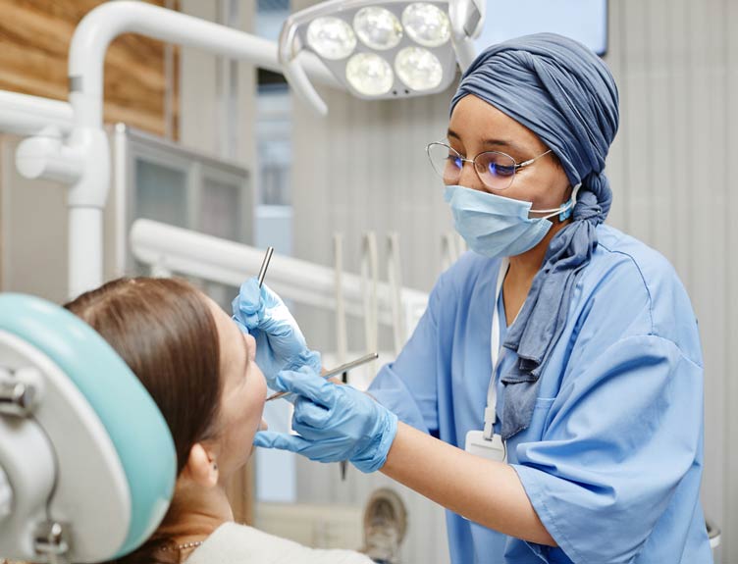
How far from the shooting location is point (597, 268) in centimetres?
117

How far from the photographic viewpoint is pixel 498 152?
3.92ft

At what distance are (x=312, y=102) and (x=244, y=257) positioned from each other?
45cm

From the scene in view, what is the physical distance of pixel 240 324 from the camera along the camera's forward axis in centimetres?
113

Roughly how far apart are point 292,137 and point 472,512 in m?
2.46

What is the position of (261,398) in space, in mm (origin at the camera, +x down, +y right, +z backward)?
(147, -135, -971)

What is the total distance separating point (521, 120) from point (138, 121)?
230 cm

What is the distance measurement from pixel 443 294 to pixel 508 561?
49cm

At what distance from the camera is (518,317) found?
47.8 inches

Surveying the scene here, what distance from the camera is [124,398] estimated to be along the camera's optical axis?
0.57m

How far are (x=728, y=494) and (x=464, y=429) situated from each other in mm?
2019

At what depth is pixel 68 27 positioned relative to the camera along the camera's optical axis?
2707 millimetres

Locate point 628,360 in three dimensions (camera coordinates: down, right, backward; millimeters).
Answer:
(105, 346, -1032)

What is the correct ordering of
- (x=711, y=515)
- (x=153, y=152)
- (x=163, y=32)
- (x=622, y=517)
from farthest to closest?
(x=711, y=515) > (x=153, y=152) > (x=163, y=32) > (x=622, y=517)

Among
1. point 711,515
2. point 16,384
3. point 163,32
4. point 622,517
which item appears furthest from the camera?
point 711,515

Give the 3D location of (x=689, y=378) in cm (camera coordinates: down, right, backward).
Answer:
(13, 45, -107)

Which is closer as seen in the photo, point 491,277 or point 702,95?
point 491,277

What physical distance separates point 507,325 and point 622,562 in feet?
1.36

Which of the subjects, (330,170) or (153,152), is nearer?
(153,152)

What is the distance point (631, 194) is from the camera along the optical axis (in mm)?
2945

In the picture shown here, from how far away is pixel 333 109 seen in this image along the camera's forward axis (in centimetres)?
323

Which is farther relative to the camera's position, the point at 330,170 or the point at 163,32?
the point at 330,170

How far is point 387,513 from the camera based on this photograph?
7.80 feet
